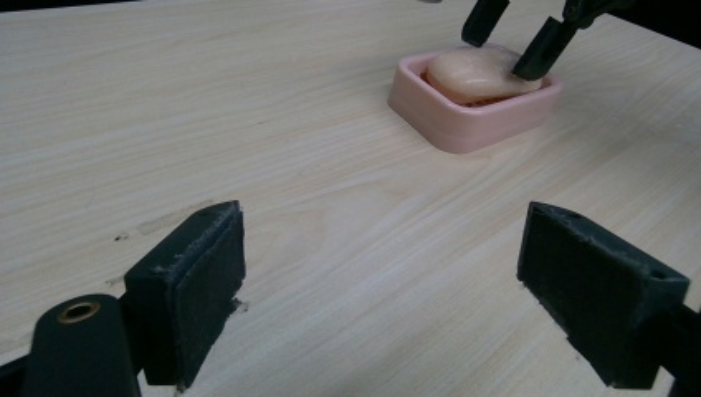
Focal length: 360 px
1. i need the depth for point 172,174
Approximately 21.3 centimetres.
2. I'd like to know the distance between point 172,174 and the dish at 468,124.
Approximately 19.4 centimetres.
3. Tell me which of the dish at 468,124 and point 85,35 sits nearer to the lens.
The dish at 468,124.
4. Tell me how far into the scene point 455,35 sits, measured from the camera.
Approximately 41.2 centimetres.
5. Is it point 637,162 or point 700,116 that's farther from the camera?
Point 700,116.
